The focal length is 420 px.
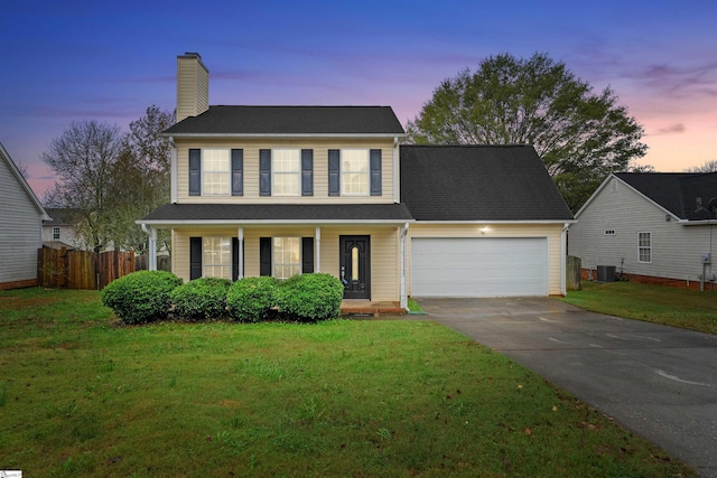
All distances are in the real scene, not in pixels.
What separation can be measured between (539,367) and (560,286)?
1110 centimetres

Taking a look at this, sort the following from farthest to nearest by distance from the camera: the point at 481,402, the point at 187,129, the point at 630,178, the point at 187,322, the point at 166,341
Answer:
the point at 630,178
the point at 187,129
the point at 187,322
the point at 166,341
the point at 481,402

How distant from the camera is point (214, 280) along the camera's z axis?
39.4 feet

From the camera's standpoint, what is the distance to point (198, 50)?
53.6ft

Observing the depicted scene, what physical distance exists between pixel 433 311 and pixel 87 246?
2379cm

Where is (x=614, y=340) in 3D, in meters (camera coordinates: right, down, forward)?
(5.73, 2.28, 9.40)

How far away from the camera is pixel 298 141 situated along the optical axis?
49.0 feet

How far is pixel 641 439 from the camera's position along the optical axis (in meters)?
4.38

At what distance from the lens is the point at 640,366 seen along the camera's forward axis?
7289 mm

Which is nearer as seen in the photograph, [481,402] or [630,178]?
[481,402]

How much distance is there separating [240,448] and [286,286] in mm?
7622

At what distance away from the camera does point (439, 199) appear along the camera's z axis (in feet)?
56.9

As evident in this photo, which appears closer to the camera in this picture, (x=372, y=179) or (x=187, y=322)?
(x=187, y=322)

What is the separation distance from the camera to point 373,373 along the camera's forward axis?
6465 millimetres

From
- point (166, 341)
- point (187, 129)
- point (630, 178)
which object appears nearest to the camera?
point (166, 341)

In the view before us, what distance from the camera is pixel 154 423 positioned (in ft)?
15.1

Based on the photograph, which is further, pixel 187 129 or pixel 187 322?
pixel 187 129

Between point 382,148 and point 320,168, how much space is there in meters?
2.32

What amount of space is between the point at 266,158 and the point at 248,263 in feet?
12.4

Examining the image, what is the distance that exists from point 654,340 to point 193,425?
9788 millimetres

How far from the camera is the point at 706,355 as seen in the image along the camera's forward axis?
26.7ft

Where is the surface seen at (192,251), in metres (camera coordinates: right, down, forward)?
(-5.81, 0.43, 14.66)

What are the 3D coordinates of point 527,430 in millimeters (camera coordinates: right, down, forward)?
(1819, 2067, 4527)
